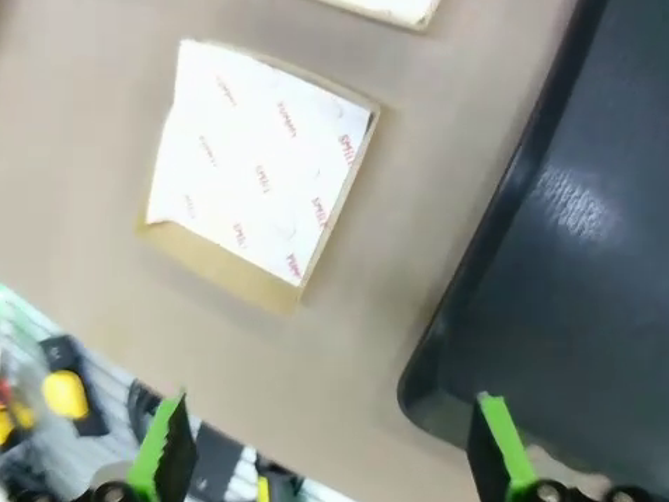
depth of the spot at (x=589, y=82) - 26.0 cm.
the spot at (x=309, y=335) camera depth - 34.3 cm.
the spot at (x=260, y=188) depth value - 33.2 cm.
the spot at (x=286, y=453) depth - 37.1 cm.
